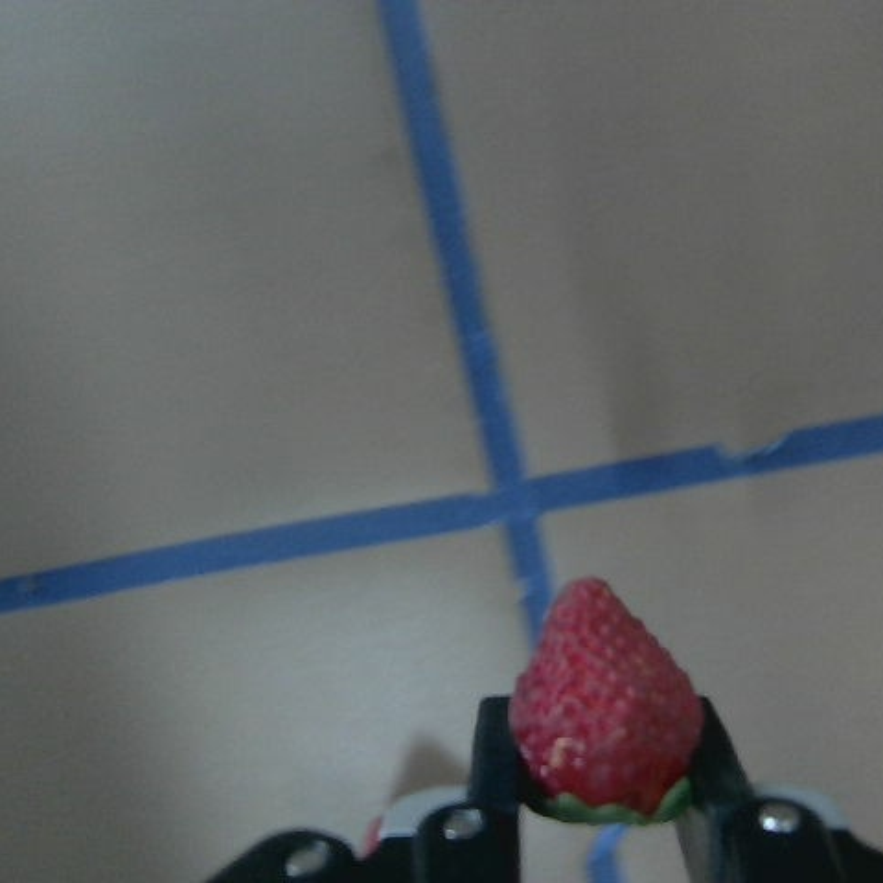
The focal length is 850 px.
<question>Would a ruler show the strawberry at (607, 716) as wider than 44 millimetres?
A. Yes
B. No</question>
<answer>B</answer>
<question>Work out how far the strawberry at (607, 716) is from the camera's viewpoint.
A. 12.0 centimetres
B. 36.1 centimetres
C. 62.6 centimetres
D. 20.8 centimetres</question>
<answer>A</answer>
